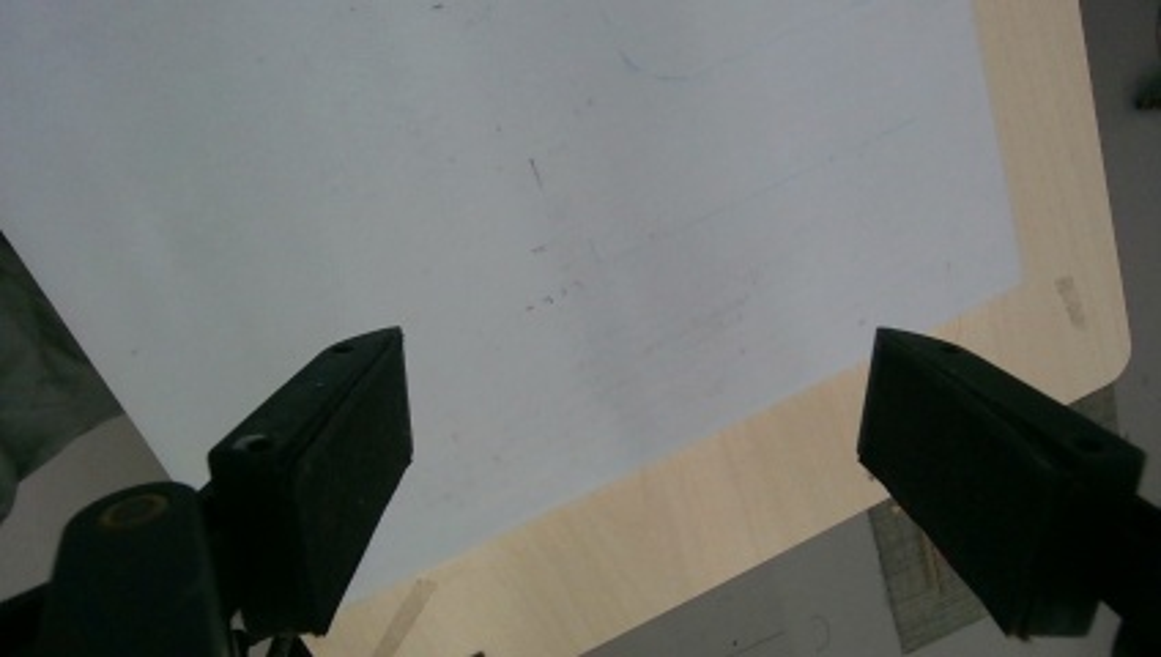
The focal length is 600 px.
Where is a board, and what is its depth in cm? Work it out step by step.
Pixel: (480, 206)
Edge pixels: (50, 298), (992, 298)
Size in pixels = 992 − 50 = 942 px
Physical size ≈ 52.2 cm
Distance from the camera = focal length × physical size ÷ size in pixels = 600 × 52.2 ÷ 942 = 33.2 cm
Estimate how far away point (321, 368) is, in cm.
8.7
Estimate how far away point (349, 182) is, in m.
0.288
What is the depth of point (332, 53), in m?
0.273
